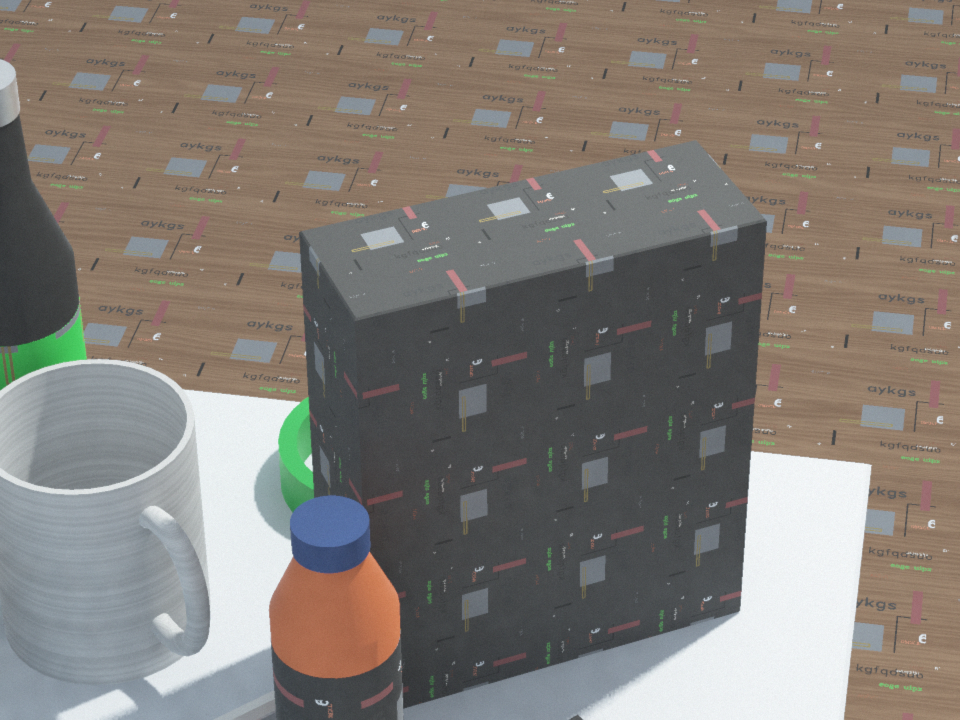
Operator: I want to know how far point (67, 229) is from the bottle at pixel (335, 621).
Robot: 195.0 cm
Operator: How far back from the lens is the mug at pixel (106, 546)?
Robot: 111.8 cm
Operator: Depth estimate for the box at pixel (542, 408), please.
Robot: 108.2 cm
Operator: Can you tell how far the bottle at pixel (335, 621) is from the camera?
Robot: 103.3 cm
Operator: Would you say point (387, 621) sits under 70 cm away from the camera? Reply YES or NO.
Robot: NO
Operator: Is the distance from the camera to point (133, 417) smaller than the distance from the camera to point (159, 23)? Reply YES or NO.
Robot: YES
